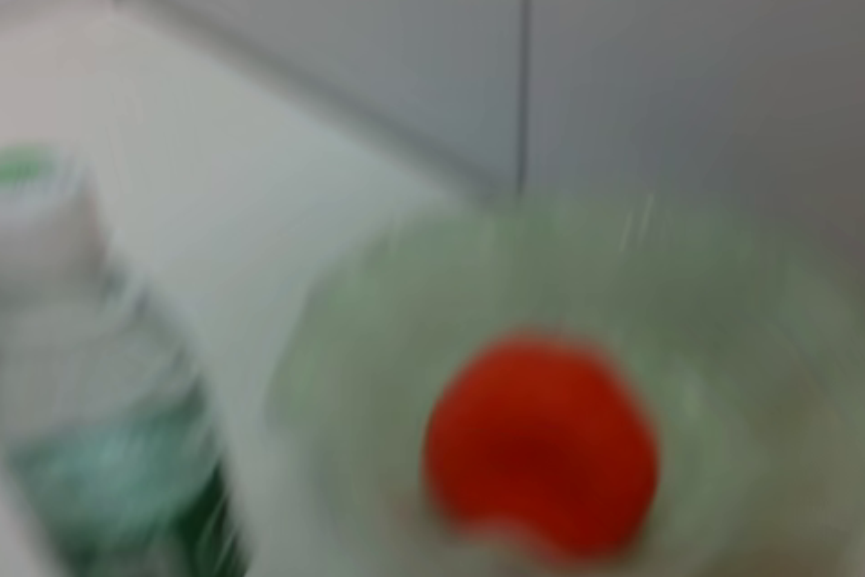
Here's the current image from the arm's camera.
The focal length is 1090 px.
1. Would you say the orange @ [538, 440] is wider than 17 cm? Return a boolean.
False
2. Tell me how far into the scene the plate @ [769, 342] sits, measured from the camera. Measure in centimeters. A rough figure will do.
Its depth is about 42 cm.
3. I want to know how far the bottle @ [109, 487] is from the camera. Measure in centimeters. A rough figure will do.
29 cm or so.
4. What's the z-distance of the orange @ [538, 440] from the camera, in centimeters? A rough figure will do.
That's 35 cm.
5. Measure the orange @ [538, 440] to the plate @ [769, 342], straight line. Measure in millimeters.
Around 122 mm, point to point.
